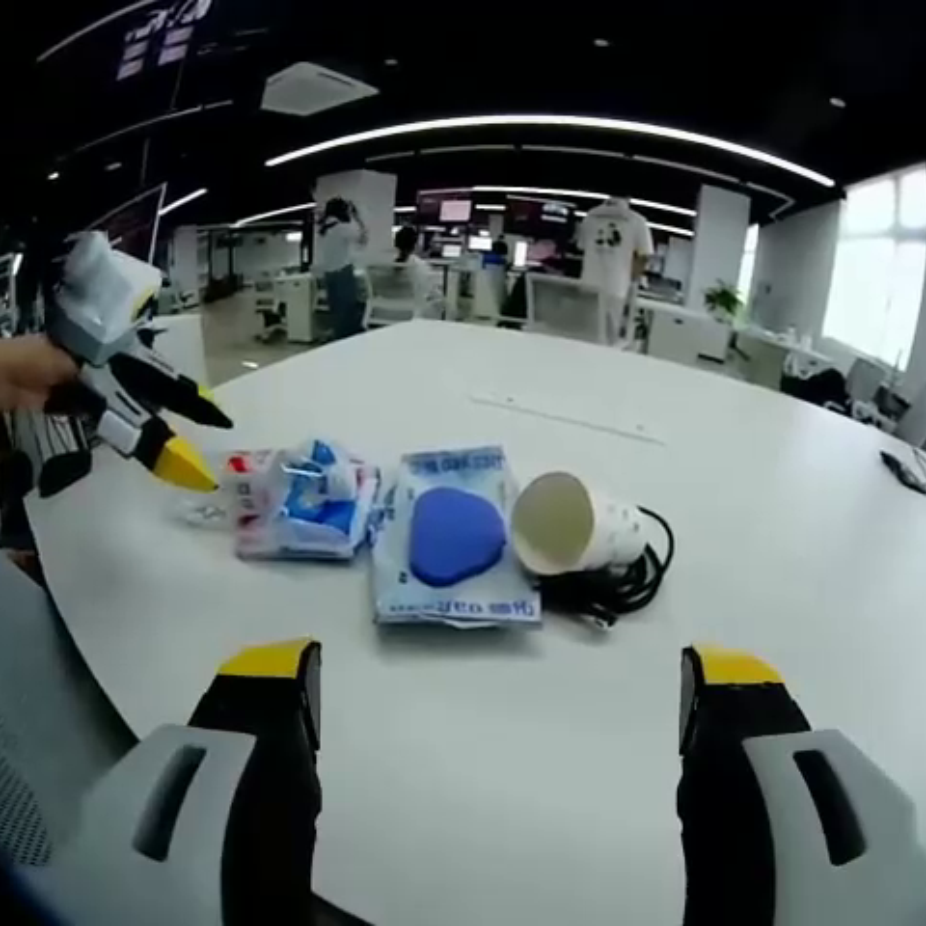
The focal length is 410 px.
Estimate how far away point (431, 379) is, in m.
0.680
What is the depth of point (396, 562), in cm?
28.5
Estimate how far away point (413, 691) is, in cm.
20.3
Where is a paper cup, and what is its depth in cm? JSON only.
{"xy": [568, 529], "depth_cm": 25.1}
